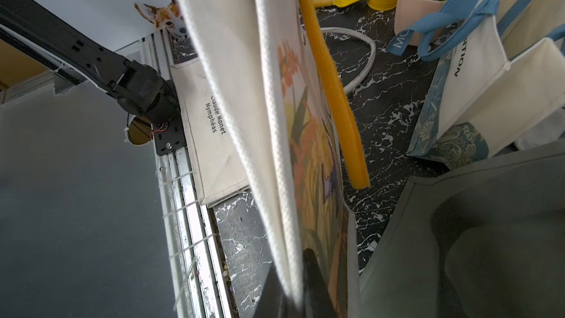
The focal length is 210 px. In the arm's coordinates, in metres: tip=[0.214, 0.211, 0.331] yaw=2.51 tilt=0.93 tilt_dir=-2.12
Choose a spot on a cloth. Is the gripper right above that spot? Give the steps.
Cloth: at (225, 43)
Where the gripper would land: (308, 261)
Offset right in the image ~ -0.019 m
Offset up in the image ~ 0.054 m
Image right, in the arm's axes = (cos(yaw), sin(yaw)) = (cos(2.51), sin(2.51)) = (-0.807, 0.590)
Image up, in the arm's axes = (-sin(yaw), cos(yaw)) = (-0.590, -0.807)
Move = offset right * image right + offset up * image up = -0.019 * (-0.807, 0.590) + 0.054 * (-0.590, -0.807) = (-0.017, -0.055) m
Goal = tip + move = (0.214, 0.211) + (-0.017, -0.055) = (0.197, 0.156) m
Distance to move = sqrt((-0.017)**2 + (-0.055)**2) = 0.058 m
Lined up (within 0.02 m)? 0.058 >= 0.02, so no
